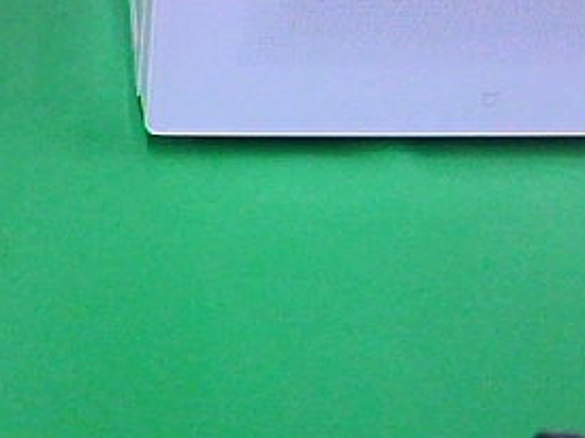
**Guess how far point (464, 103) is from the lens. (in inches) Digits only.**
20.5

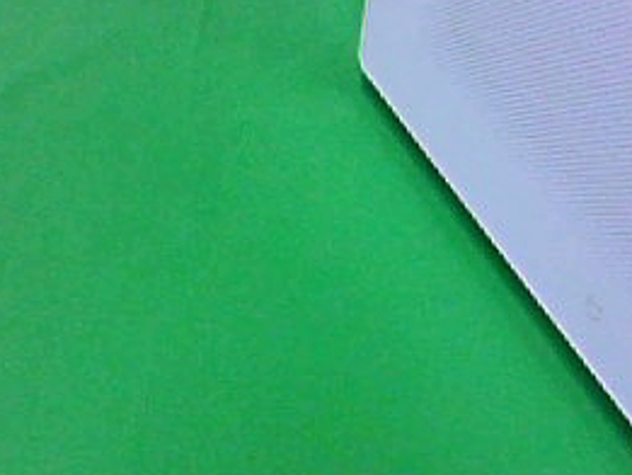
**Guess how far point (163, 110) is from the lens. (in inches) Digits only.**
20.0

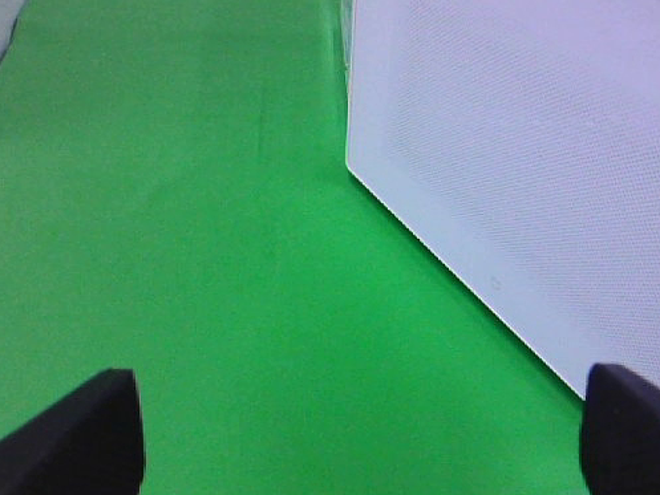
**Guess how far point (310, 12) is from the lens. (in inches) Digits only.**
27.6

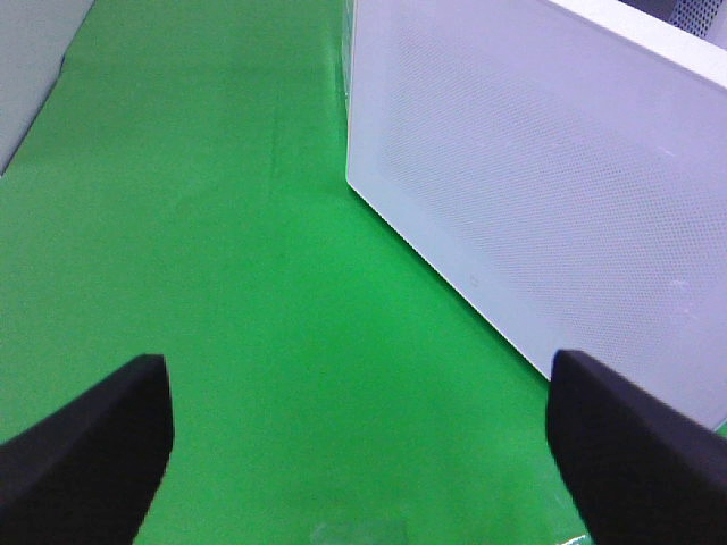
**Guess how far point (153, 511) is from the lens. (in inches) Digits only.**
13.2

